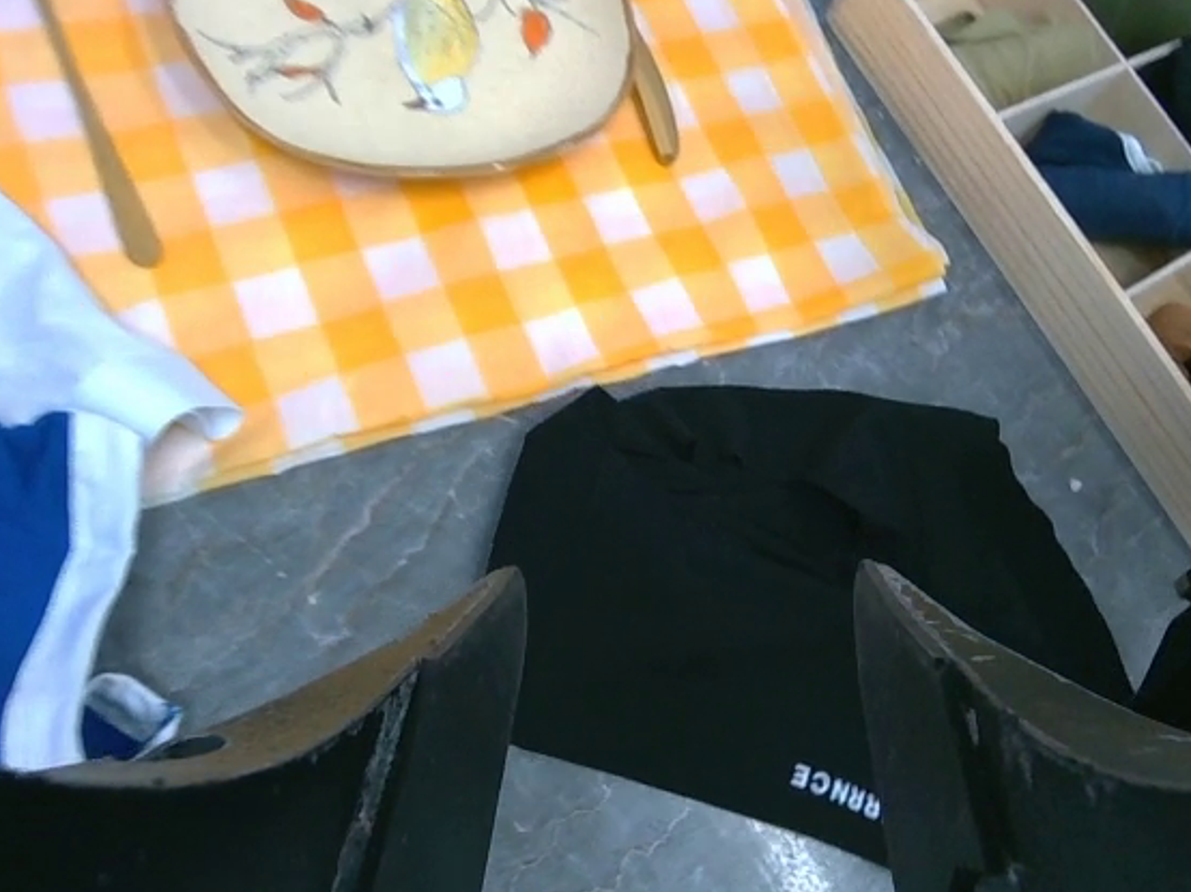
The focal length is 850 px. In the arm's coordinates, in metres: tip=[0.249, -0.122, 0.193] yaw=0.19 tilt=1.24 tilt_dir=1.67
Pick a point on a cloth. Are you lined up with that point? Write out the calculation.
Cloth: at (689, 529)
Where the gripper would land if lowered straight down: (563, 690)
Offset right in the picture: about 0.049 m
Offset up in the picture: about 0.067 m
Picture right, in the arm's axes = (cos(yaw), sin(yaw)) = (cos(0.19), sin(0.19)) = (0.982, 0.189)
Picture up, in the arm's axes = (-sin(yaw), cos(yaw)) = (-0.189, 0.982)
Move = offset right * picture right + offset up * picture up = 0.049 * (0.982, 0.189) + 0.067 * (-0.189, 0.982) = (0.035, 0.075) m
Target = tip + move = (0.249, -0.122) + (0.035, 0.075) = (0.284, -0.047) m
Length of the move = sqrt(0.035^2 + 0.075^2) = 0.083 m
Lined up (within 0.02 m)? 0.083 >= 0.02, so no
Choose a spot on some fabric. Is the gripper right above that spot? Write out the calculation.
Fabric: at (368, 312)
Where the gripper would land if lowered straight down: (563, 690)
Offset right in the picture: about -0.086 m
Offset up in the picture: about 0.144 m
Picture right, in the arm's axes = (cos(yaw), sin(yaw)) = (cos(0.19), sin(0.19)) = (0.982, 0.189)
Picture up, in the arm's axes = (-sin(yaw), cos(yaw)) = (-0.189, 0.982)
Move = offset right * picture right + offset up * picture up = -0.086 * (0.982, 0.189) + 0.144 * (-0.189, 0.982) = (-0.112, 0.125) m
Target = tip + move = (0.249, -0.122) + (-0.112, 0.125) = (0.137, 0.003) m
Length of the move = sqrt((-0.112)^2 + 0.125^2) = 0.168 m
Lined up (within 0.02 m)? 0.168 >= 0.02, so no
